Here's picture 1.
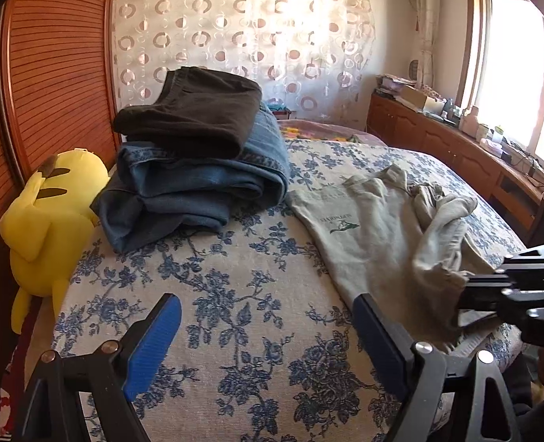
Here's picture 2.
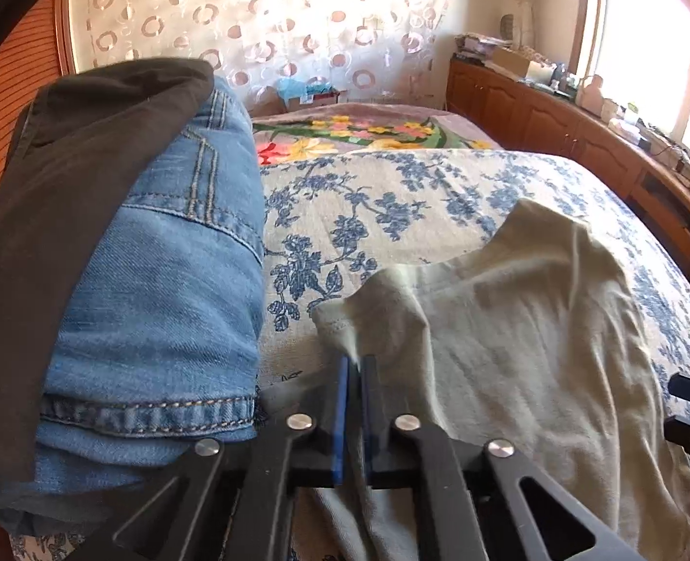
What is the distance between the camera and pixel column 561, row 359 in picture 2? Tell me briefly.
4.8 inches or so.
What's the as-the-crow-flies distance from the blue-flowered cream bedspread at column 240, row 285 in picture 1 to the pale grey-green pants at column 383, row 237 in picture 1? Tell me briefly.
About 6.0 inches apart.
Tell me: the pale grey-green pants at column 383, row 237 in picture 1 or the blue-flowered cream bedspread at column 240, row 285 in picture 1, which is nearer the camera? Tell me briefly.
The blue-flowered cream bedspread is in front.
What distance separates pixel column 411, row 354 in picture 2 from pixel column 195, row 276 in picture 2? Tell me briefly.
roughly 3.7 inches
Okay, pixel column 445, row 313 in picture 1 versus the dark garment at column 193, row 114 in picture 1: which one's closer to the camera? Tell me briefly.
Pixel column 445, row 313 in picture 1 is closest.
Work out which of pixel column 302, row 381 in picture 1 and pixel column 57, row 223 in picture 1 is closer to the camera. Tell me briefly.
That would be pixel column 302, row 381 in picture 1.
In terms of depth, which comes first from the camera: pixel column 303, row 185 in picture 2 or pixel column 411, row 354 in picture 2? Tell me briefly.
Pixel column 411, row 354 in picture 2 is nearer the lens.
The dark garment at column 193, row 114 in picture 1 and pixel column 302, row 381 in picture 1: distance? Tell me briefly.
That's roughly 9.3 inches.
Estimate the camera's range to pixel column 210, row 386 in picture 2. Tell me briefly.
About 3.0 inches from the camera.
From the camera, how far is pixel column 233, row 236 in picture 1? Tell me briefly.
It's roughly 9.2 inches from the lens.
